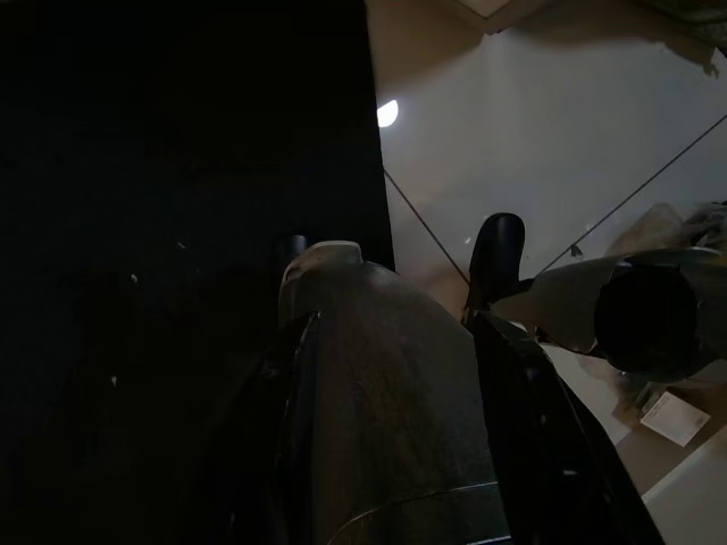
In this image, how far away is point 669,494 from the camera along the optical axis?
679 millimetres

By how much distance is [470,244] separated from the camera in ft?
2.184

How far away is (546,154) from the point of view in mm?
661

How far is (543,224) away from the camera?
682 mm

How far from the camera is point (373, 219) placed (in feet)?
2.055

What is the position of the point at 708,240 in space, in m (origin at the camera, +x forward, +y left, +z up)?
(0.680, -0.519, 0.049)

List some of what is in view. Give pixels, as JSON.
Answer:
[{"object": "dark bottle", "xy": [385, 385]}]

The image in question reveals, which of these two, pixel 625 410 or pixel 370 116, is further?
pixel 625 410

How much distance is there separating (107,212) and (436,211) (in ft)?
1.398

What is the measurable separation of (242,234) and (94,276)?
18.7cm

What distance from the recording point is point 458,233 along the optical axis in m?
0.658

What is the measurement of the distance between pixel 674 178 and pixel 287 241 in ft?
1.989

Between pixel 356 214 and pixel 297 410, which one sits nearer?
pixel 297 410

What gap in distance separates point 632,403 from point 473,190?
1.492ft

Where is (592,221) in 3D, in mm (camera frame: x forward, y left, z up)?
(696, -350, 78)

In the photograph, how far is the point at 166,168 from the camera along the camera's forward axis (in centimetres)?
55.1

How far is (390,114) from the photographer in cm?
60.4

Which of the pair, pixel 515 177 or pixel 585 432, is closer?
pixel 585 432
